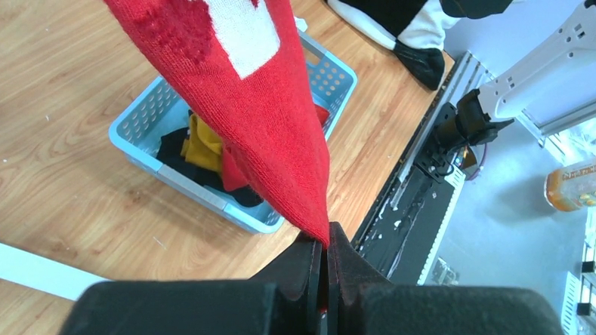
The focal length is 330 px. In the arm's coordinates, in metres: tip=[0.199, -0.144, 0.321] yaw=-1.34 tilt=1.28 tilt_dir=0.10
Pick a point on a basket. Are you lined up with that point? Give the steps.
Basket: pixel (154, 116)
Spot straight below the gripper: (226, 280)
Error right in the picture ≈ -0.120 m
Error up in the picture ≈ 0.190 m
Picture right, in the arm's axes = (cos(yaw), sin(yaw)) = (cos(-1.34), sin(-1.34)) = (0.229, -0.973)
Picture up, in the arm's axes = (-sin(yaw), cos(yaw)) = (0.973, 0.229)
Move = error right · picture right + error up · picture up = -0.120 · (0.229, -0.973) + 0.190 · (0.973, 0.229) = (0.157, 0.160) m
Goal = tip + move = (0.199, -0.144) + (0.157, 0.160) = (0.356, 0.016) m
Length of the move = √(0.157² + 0.160²) = 0.224 m
Lined up (within 0.02 m)? 0.224 ≥ 0.02, so no
